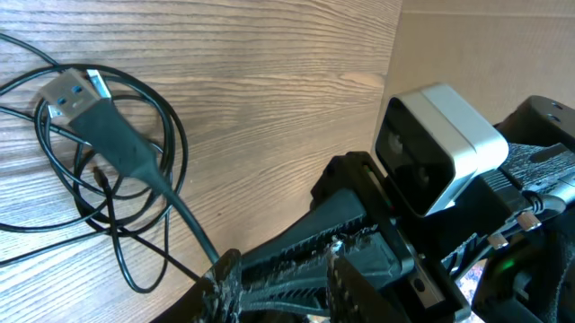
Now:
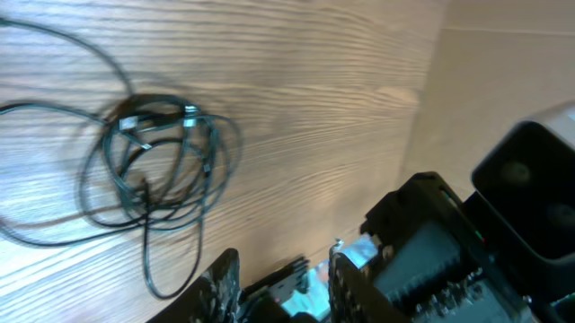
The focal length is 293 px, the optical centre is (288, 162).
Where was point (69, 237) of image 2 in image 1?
[21, 250]
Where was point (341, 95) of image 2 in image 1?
[306, 83]
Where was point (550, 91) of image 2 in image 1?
[502, 71]
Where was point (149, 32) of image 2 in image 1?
[92, 26]
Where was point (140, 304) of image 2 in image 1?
[112, 310]
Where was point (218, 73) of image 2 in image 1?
[174, 66]
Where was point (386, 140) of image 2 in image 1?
[354, 125]
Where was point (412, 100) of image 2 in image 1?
[377, 84]
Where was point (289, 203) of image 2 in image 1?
[261, 194]
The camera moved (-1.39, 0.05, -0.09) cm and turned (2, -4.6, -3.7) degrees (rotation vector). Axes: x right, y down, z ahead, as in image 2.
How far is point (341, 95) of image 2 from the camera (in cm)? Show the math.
Same point in image 1: (306, 83)
Lens distortion: small
With the camera's turn undone = (306, 83) rotated by (-2, 4.6, 3.7) degrees = (334, 95)
Disparity in x = 334 - 341 = -7 px, too small to triangulate
Estimated depth ≈ 54.1 cm
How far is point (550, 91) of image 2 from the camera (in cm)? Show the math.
Same point in image 1: (502, 71)
Lens distortion: small
With the camera's turn undone = (502, 71) rotated by (-2, 4.6, 3.7) degrees = (544, 92)
Disparity in x = 544 - 550 = -6 px, too small to triangulate
Estimated depth ≈ 61.6 cm
